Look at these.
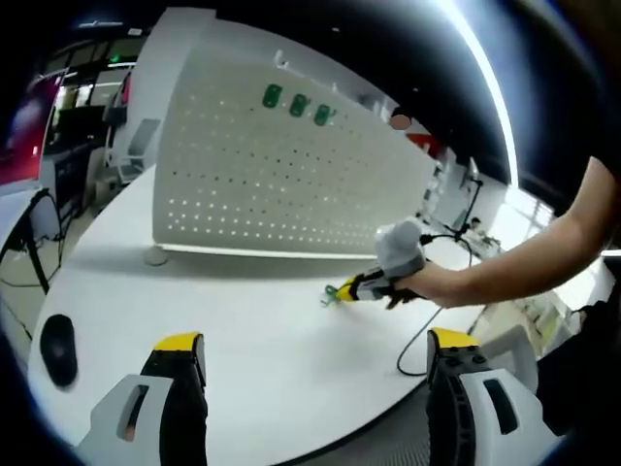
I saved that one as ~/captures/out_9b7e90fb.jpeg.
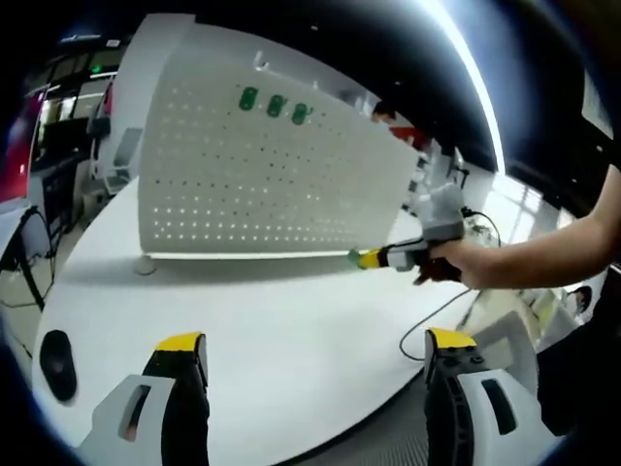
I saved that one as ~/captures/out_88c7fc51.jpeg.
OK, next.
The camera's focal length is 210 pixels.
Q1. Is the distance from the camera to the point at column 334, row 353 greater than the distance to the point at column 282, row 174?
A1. No.

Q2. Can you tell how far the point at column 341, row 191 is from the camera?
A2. ~48.6 cm.

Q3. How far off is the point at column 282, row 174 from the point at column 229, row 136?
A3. ~13.0 cm.

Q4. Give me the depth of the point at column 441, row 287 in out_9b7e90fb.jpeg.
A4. ~23.4 cm.

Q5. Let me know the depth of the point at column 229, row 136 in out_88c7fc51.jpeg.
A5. ~29.9 cm.

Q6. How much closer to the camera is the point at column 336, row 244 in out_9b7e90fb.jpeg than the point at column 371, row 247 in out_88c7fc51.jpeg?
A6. 13.8 cm.

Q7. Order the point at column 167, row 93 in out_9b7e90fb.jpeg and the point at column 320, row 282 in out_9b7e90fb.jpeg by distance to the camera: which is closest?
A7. The point at column 320, row 282 in out_9b7e90fb.jpeg.

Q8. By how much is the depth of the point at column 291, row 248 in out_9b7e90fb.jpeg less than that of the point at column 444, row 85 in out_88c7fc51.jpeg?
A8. 156.9 cm.

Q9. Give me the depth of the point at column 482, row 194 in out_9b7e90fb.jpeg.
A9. ~373.1 cm.

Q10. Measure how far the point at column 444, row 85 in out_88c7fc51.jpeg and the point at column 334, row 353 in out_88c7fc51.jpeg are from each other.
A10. ~367.9 cm.

